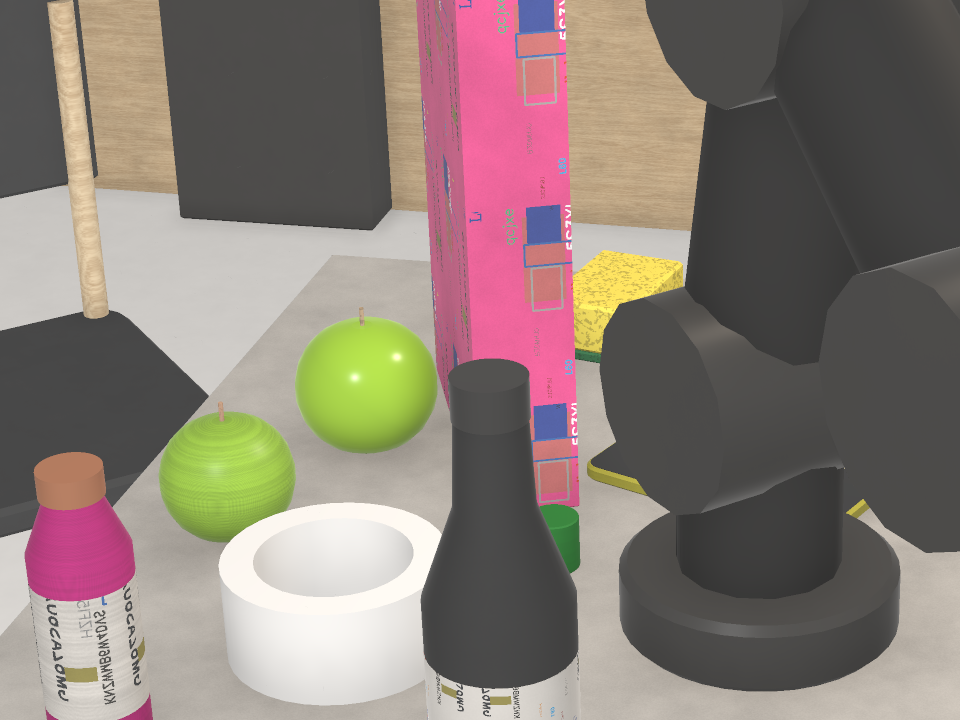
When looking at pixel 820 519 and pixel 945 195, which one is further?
pixel 820 519

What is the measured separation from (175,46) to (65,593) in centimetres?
315.0

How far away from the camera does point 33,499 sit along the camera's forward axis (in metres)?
2.33

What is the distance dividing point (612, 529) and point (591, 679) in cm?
14.5

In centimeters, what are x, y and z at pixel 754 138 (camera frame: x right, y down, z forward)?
(11.4, -9.2, 102.2)

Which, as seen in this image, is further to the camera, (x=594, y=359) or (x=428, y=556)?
(x=594, y=359)

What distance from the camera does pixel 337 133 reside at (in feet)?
13.53

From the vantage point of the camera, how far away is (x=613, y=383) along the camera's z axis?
1.14m

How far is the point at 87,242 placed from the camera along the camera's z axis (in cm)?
268.6

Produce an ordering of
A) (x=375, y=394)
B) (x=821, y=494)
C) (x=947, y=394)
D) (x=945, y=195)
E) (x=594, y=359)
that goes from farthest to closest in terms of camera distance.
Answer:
1. (x=594, y=359)
2. (x=375, y=394)
3. (x=821, y=494)
4. (x=945, y=195)
5. (x=947, y=394)

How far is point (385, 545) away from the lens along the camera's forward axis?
1192mm

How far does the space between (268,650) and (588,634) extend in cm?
15.7

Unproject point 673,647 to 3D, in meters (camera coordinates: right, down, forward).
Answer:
(0.089, 0.132, 1.131)

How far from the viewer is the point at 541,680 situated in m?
0.93

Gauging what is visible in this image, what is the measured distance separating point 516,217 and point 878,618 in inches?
10.56

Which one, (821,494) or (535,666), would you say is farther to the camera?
(821,494)

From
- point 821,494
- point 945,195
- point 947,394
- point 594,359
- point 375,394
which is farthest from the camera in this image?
point 594,359

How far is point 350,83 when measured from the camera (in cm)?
407.7

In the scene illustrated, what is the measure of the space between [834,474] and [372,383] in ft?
0.98

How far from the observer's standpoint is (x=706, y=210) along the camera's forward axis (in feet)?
3.48

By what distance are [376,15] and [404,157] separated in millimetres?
259

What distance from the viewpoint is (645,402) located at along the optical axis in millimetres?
1115

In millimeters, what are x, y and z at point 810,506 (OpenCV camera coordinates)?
(150, 67, 1118)
